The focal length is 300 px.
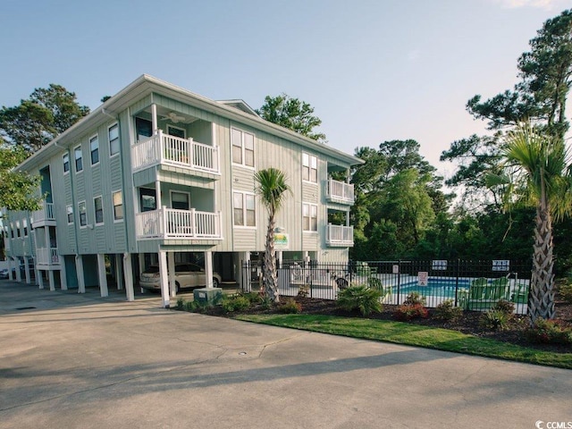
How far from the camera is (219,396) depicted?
14.8 ft

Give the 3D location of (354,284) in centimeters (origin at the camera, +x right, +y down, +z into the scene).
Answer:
(236, 242, 1051)

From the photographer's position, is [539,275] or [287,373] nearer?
[287,373]

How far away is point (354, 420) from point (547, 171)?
6.61m

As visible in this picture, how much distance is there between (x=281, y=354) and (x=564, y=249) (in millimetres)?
20384

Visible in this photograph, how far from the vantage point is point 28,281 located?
25578 mm

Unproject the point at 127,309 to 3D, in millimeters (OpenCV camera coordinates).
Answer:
(-6276, 3766, 12055)

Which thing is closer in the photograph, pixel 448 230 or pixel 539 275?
pixel 539 275

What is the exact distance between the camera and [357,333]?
25.1 feet

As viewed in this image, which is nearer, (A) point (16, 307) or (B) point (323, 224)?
(A) point (16, 307)

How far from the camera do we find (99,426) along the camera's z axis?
3.81 m

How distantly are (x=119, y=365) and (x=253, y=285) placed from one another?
12627 millimetres

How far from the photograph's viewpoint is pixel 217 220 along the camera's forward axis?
44.9 ft

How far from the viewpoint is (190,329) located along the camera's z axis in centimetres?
874

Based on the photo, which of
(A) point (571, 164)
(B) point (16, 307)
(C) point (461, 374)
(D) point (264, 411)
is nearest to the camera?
(D) point (264, 411)

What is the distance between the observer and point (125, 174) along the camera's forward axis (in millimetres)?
13578

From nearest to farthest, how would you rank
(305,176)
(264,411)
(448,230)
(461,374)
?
(264,411) < (461,374) < (305,176) < (448,230)

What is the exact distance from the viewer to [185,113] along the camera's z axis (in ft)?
43.9

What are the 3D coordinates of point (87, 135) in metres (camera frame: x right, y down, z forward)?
(-10.44, -4.15, 16.00)

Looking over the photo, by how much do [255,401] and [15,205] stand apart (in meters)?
10.6

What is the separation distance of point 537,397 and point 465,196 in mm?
31306

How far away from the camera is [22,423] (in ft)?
13.0

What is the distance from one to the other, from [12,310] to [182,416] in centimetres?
1361
